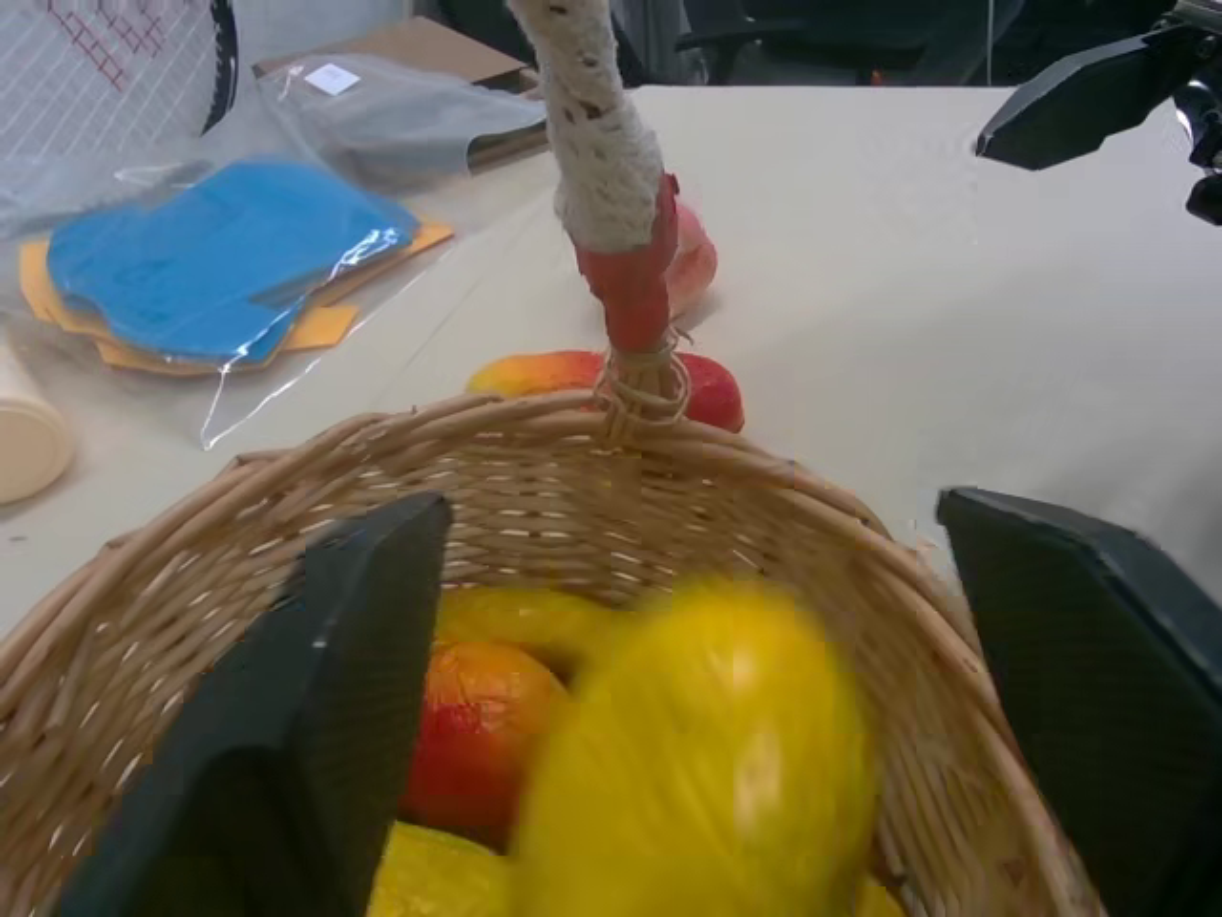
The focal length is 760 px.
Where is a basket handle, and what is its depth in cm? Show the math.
Position in the image: (617, 191)
Edges: (559, 219), (676, 191)
Apparent size = √((676 - 559)² + (219 - 191)²) = 120 px
Actual size ≈ 2.3 cm
Distance = focal length × actual size / apparent size = 760 × 2.3 / 120 = 14.6 cm
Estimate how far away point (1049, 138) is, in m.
0.21
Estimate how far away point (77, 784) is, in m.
0.16
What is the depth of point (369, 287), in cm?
44.5
